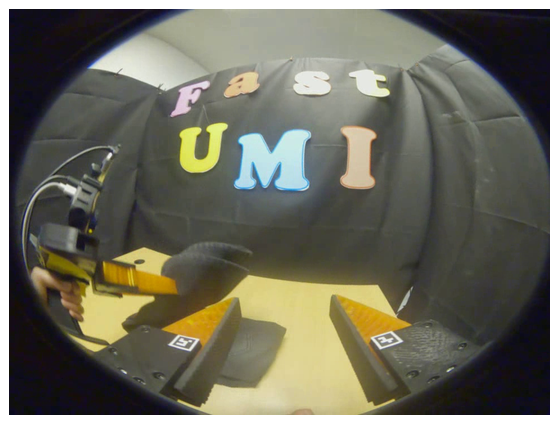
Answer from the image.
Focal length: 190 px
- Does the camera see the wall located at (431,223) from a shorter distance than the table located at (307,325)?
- no
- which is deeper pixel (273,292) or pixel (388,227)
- pixel (388,227)
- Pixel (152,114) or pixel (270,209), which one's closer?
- pixel (270,209)
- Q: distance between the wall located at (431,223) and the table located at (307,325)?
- 681 mm
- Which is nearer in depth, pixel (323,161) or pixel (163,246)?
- pixel (323,161)
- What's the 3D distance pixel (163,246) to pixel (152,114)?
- 1194 mm
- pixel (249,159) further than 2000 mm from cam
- no
